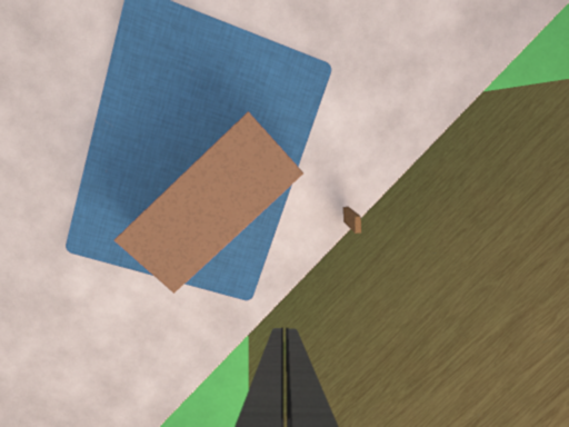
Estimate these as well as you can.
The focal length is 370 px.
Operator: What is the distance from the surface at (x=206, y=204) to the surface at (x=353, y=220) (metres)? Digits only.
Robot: 0.160
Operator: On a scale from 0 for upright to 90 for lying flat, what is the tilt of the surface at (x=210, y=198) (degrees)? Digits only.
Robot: 90
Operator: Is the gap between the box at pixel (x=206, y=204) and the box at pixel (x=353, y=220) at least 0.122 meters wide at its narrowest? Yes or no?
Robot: No
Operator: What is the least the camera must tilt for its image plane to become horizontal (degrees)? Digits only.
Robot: 14
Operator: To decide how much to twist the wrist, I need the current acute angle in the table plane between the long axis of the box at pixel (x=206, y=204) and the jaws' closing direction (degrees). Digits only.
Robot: 43
